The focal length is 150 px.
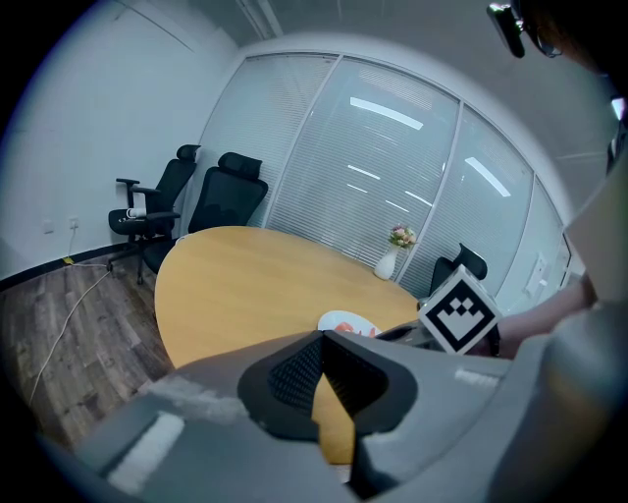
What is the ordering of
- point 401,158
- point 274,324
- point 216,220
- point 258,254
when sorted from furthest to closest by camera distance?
point 216,220 → point 401,158 → point 258,254 → point 274,324

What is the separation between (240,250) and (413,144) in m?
1.183

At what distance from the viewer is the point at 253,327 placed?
0.192 metres

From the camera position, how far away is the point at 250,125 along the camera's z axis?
0.921 meters

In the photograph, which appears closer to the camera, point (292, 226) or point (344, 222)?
point (344, 222)

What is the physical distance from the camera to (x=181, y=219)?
1.247 m

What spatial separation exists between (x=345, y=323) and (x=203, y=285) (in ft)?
0.896

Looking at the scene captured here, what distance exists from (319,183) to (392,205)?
0.503m

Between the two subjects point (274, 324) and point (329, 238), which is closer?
point (274, 324)

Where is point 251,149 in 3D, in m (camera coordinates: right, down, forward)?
(-0.499, -0.804, 0.967)

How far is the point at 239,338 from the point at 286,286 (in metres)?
0.176

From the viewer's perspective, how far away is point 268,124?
89.8 cm

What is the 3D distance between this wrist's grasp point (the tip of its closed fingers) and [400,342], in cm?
12.4

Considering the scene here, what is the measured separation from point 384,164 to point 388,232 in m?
0.449

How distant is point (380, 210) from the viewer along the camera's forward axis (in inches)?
35.48

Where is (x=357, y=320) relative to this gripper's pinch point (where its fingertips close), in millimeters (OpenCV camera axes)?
(80, 90, 180)

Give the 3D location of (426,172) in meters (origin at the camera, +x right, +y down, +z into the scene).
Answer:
(0.736, -0.535, 0.779)

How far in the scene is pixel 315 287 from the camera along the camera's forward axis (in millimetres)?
383

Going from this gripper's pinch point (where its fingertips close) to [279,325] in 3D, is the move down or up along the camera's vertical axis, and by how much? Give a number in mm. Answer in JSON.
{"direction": "down", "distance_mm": 62}

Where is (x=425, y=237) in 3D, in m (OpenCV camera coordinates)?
(0.743, -0.105, 0.869)

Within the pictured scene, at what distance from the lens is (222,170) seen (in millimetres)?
900

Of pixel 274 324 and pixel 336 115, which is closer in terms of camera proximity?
pixel 274 324

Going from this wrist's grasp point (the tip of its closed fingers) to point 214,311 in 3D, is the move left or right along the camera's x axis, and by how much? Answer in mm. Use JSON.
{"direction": "left", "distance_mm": 157}

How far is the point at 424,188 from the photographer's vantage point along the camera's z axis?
2.645 ft

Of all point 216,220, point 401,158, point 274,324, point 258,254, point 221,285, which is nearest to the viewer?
point 274,324

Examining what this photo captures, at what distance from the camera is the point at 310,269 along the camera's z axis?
1.595ft

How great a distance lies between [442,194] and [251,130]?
149.1 cm
